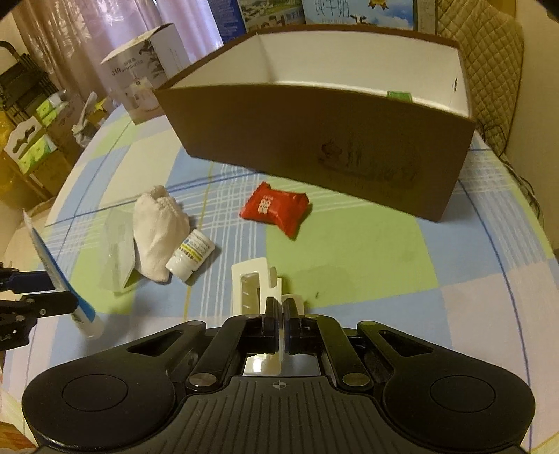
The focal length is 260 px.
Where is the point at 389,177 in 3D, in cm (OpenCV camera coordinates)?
(9.4, -5.6, 20.7)

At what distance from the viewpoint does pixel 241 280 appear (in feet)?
0.567

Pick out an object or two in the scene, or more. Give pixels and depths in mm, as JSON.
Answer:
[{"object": "rolled white towel", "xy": [159, 232], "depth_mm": 233}, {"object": "desk", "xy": [349, 251], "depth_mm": 223}]

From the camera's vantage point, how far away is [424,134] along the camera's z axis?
0.152 metres

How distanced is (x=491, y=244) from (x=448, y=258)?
0.056 m

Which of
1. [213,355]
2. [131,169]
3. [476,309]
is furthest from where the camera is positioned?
[131,169]

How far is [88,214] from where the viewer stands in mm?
353

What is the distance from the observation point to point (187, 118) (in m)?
0.275

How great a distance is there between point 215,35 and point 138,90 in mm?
1052

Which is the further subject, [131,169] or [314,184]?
[131,169]

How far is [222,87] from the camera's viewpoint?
209mm

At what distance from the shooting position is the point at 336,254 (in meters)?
0.225

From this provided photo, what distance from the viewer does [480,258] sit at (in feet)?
0.614

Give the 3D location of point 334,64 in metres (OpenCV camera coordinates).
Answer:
(0.092, -0.294, 0.354)

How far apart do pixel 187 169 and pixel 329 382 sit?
34.4 cm

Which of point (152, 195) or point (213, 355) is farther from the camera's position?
point (152, 195)

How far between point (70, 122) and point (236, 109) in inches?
48.78

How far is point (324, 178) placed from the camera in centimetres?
25.4
